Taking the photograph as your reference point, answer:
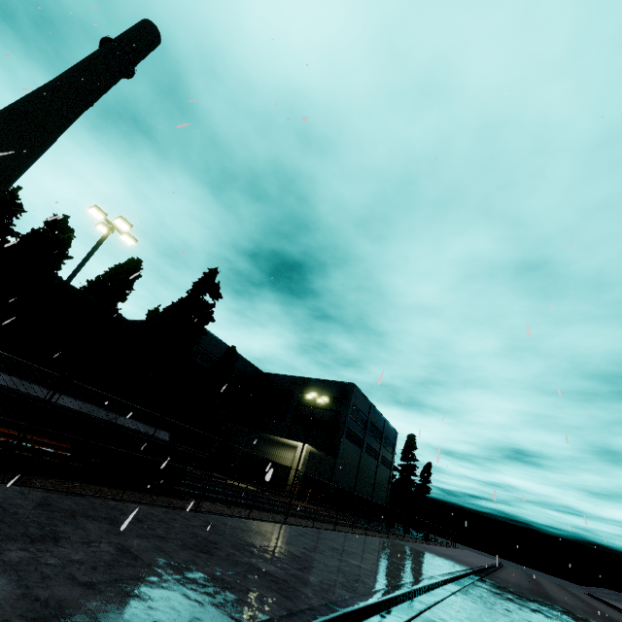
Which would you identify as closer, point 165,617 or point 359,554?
point 165,617

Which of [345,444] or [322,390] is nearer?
[345,444]

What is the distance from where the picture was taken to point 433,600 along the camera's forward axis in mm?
8953

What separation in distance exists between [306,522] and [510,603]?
31.3 feet

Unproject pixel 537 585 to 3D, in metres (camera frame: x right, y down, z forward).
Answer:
(22.65, 27.41, 31.05)

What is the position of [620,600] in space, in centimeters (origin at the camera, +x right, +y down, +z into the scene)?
(5222, 4878, 5247)

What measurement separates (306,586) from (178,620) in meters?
3.30

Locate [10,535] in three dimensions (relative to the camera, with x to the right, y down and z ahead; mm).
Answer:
(-3661, 2726, 3785)

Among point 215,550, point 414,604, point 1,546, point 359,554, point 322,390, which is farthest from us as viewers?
point 322,390

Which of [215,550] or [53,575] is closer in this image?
[53,575]

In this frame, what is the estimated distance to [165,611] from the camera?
10.7 ft

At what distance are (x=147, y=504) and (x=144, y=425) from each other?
2136mm

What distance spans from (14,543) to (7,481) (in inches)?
150

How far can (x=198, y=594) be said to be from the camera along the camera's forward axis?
3.89 metres

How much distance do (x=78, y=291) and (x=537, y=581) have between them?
56161 mm

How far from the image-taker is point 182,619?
3205mm

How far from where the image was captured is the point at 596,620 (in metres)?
18.0

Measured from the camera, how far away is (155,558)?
15.0ft

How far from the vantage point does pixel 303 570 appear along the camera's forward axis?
6.57 meters

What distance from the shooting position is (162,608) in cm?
328

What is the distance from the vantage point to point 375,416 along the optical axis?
5025 cm

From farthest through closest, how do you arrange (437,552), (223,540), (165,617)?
1. (437,552)
2. (223,540)
3. (165,617)

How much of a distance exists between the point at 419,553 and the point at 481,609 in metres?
10.6
